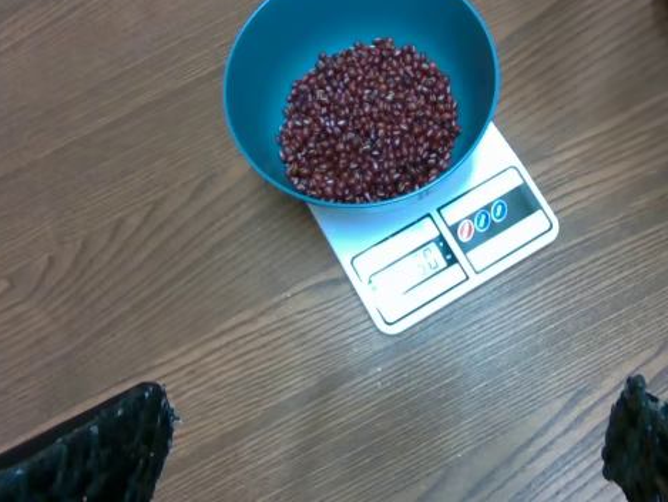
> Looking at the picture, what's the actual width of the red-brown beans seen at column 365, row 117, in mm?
Best guess: 130 mm.
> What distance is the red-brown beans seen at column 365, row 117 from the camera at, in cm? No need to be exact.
32 cm or so.
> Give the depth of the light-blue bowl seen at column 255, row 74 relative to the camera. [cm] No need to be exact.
Roughly 31 cm.
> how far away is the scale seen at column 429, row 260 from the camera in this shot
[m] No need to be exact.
Around 0.33 m.
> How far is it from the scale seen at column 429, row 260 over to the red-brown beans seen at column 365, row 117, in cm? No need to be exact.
They're about 11 cm apart.
